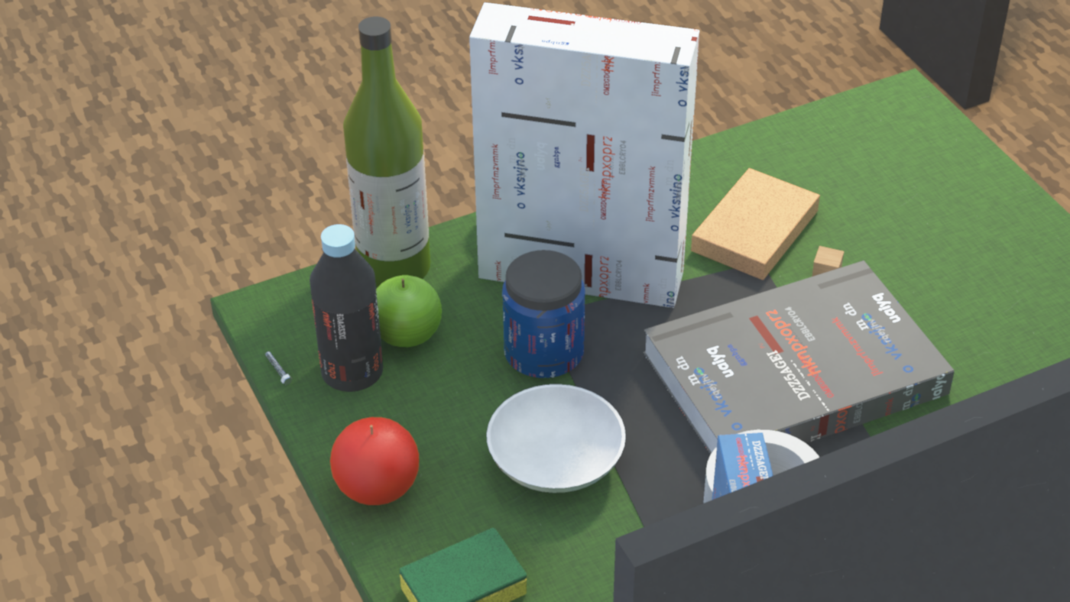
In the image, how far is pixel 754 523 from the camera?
929 millimetres

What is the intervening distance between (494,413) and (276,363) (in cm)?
23.5

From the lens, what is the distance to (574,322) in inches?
69.50

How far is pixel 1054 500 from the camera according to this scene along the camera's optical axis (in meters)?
1.058

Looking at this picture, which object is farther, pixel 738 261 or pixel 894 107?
pixel 894 107

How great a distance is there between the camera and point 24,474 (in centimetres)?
285.7

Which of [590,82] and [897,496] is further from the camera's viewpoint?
[590,82]

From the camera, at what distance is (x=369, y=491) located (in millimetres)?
1654

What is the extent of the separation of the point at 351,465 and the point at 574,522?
20.7 centimetres

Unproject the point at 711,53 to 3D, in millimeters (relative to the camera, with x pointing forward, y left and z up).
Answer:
(3618, -343, 483)

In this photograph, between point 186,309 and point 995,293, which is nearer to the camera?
point 995,293

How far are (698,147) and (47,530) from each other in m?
1.266

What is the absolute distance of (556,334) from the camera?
1.761 metres

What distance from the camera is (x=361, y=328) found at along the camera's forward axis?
174.5cm

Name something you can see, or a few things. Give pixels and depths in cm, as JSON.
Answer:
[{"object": "bottle", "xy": [345, 313], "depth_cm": 172.4}, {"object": "bolt", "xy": [279, 369], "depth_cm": 181.0}]

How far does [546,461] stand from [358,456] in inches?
7.24

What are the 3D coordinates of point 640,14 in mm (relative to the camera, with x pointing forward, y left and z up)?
(3713, -211, 573)

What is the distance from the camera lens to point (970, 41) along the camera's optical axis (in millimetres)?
3394
